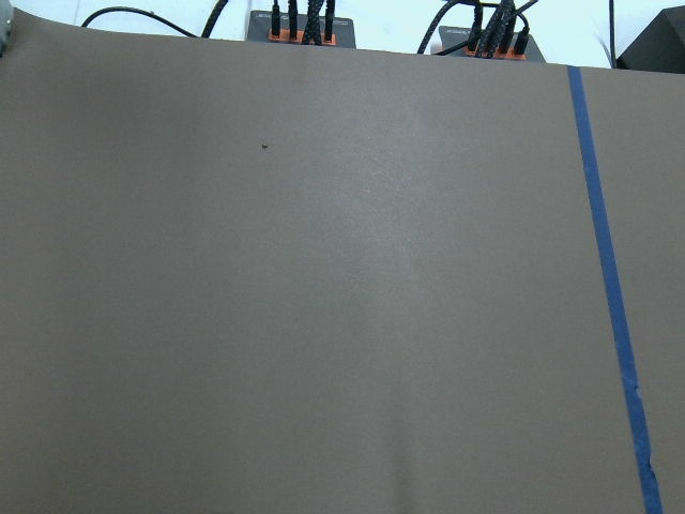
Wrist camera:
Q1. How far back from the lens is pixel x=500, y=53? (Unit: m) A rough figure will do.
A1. 0.45 m from the camera.

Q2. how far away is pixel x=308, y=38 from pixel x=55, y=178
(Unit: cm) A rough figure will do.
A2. They're about 22 cm apart.

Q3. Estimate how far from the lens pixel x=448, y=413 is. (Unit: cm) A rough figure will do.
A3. I'd estimate 27 cm.

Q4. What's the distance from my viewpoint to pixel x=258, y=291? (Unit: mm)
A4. About 276 mm.

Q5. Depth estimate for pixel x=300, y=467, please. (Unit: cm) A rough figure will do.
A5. Looks like 25 cm.

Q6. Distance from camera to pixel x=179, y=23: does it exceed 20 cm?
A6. Yes

